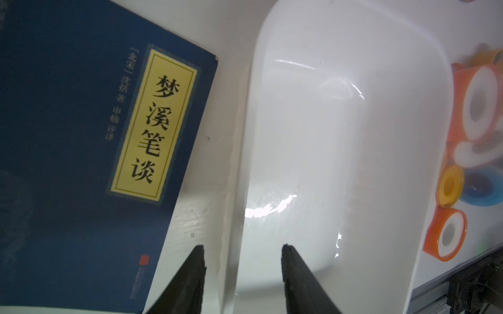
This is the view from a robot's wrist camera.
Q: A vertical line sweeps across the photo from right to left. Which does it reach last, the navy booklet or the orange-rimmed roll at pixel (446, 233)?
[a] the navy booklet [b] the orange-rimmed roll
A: [a]
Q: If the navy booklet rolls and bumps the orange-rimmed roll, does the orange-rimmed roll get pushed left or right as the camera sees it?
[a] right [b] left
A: [a]
